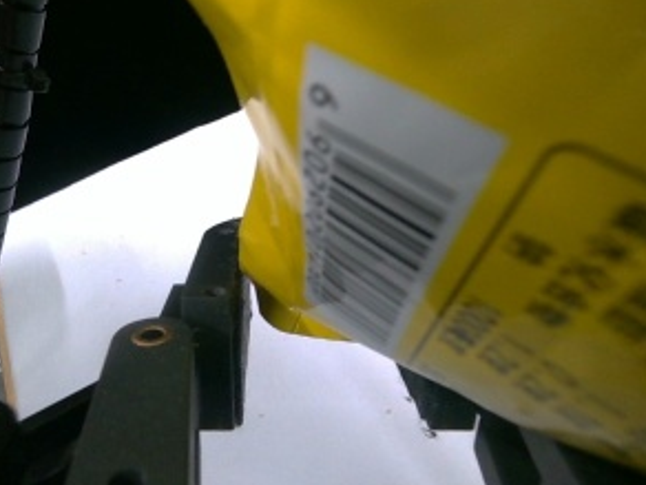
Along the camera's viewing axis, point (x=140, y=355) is 65 mm out.
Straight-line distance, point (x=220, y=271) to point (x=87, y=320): 212 mm.
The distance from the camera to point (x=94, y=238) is 314 mm.
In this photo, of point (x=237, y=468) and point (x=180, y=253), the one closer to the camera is point (x=237, y=468).
